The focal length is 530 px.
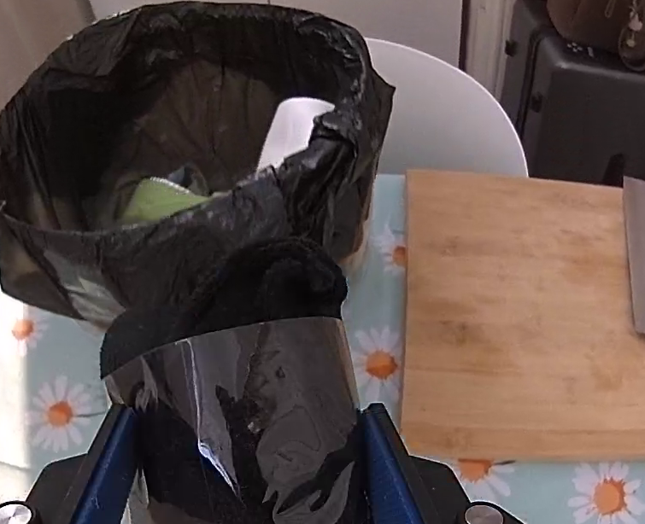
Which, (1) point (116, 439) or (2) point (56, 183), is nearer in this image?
(1) point (116, 439)

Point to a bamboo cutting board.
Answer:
(516, 317)

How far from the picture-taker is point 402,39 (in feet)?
4.288

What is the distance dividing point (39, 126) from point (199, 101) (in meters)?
0.140

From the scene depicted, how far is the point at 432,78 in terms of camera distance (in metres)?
0.499

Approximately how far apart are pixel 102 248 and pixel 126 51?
21.9 centimetres

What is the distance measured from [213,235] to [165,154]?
27.0 centimetres

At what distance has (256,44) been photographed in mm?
368

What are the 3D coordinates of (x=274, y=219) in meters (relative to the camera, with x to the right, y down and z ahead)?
(-0.019, -0.017, 0.205)

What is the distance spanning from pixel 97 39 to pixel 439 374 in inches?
13.50

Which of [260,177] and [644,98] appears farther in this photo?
[644,98]

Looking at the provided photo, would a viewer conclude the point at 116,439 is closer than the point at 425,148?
Yes

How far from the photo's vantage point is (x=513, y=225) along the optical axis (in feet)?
1.374

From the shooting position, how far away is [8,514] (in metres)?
0.066

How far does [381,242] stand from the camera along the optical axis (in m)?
0.437

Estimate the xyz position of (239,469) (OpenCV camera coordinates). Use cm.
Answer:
(-1.5, 4.0, 9.6)

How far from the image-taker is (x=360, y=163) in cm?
22.4

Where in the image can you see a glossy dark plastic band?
(251,427)

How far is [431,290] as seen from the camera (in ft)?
1.268
